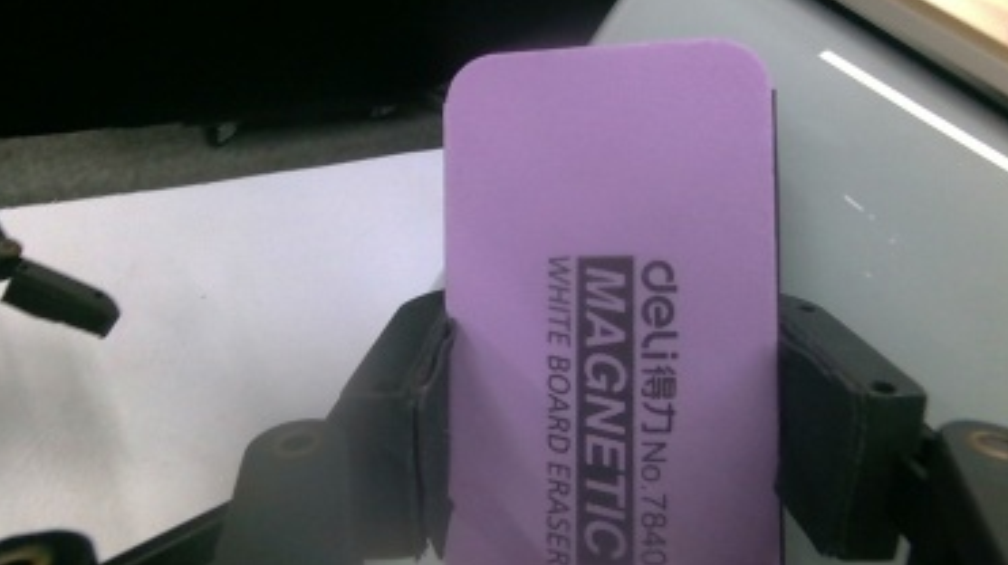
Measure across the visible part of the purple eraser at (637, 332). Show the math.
Real size ≈ 4.7 cm
Opposite edges: (457, 332), (775, 332)
Size in pixels = 775 − 457 = 318 px
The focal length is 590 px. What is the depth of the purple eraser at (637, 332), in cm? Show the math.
Distance = focal length × real size ÷ size in pixels = 590 × 4.7 ÷ 318 = 8.7 cm
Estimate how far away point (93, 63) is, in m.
1.096
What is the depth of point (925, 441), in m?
0.071
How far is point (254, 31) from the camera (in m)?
1.202
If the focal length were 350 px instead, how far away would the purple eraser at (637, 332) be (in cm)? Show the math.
Distance = focal length × real size ÷ size in pixels = 350 × 4.7 ÷ 318 = 5.2 cm
